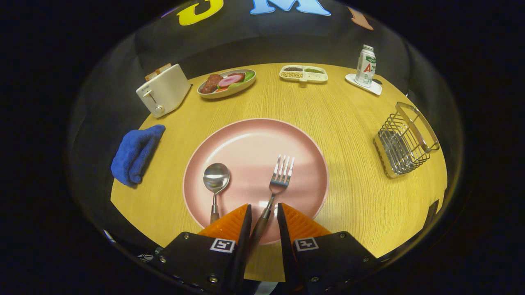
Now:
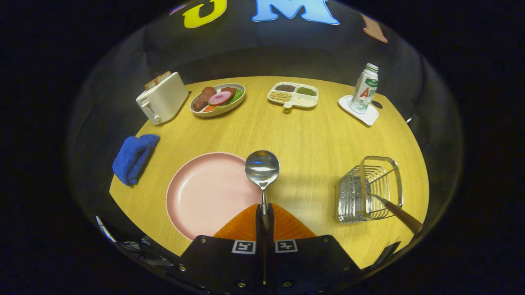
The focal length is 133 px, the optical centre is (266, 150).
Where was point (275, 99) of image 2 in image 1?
[288, 77]
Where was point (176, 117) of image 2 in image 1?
[181, 106]
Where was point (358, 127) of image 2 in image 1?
[369, 96]
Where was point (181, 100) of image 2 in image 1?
[184, 91]
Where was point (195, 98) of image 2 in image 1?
[202, 85]
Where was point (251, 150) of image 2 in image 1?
[280, 117]
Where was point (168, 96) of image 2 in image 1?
[172, 83]
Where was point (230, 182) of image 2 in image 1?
[268, 150]
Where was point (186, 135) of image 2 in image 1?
[198, 117]
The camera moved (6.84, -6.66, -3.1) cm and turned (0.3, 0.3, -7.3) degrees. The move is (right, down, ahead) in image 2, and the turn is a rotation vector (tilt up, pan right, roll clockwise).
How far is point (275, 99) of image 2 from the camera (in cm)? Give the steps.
In image 1: (288, 77)
Lens distortion: too large to triangulate
Estimated depth ≈ 37.4 cm
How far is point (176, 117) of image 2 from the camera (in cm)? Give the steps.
In image 1: (181, 106)
Lens distortion: too large to triangulate
Estimated depth ≈ 39.7 cm
